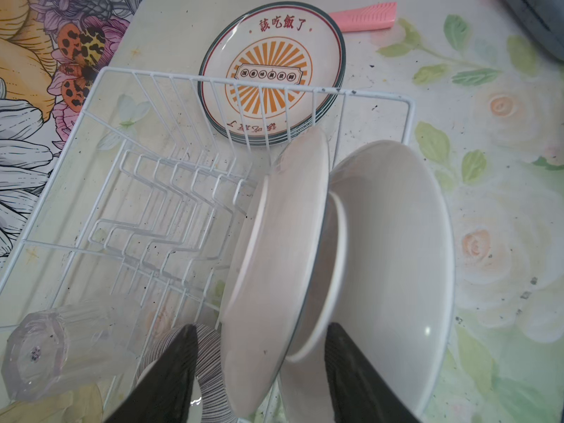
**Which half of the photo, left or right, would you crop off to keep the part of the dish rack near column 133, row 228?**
right

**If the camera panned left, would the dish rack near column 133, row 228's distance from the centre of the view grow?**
no

